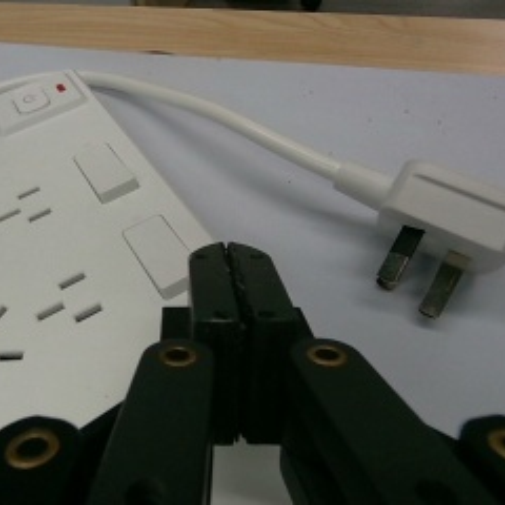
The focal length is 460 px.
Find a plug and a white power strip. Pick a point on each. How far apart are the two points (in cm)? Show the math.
Plug: at (457, 217), depth ≈ 12.2 cm
White power strip: at (55, 234), depth ≈ 14.4 cm
Gap in the image plane ≈ 11.4 cm
Depth gap = 14.4 − 12.2 = 2.2 cm
Distance = √(gap in the image plane² + depth gap²) = √(11.4² + 2.2²) = 11.6 cm
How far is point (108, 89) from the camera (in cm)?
23.6
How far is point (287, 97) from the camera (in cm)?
21.5
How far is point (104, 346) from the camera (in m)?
0.118
